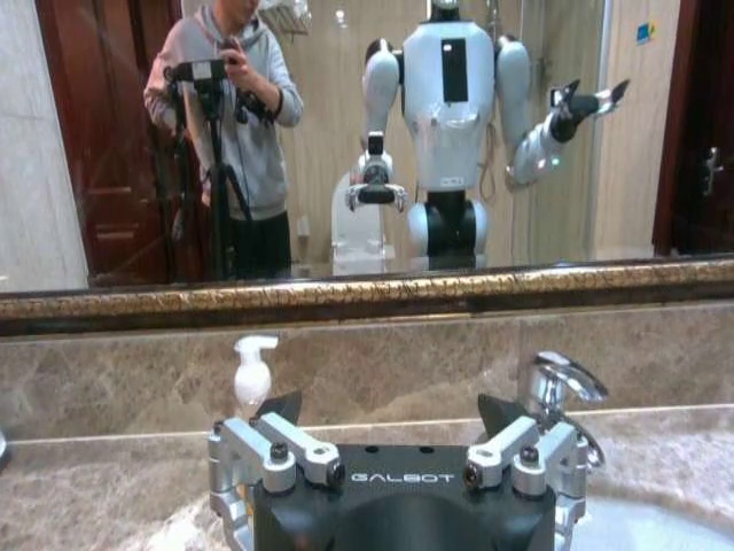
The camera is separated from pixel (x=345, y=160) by 249.0 centimetres.
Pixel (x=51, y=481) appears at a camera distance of 45.0 centimetres.
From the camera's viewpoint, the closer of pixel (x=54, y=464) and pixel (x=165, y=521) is pixel (x=165, y=521).
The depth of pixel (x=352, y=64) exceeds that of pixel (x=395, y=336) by 192.1 centimetres.
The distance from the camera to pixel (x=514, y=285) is 46.0 centimetres.
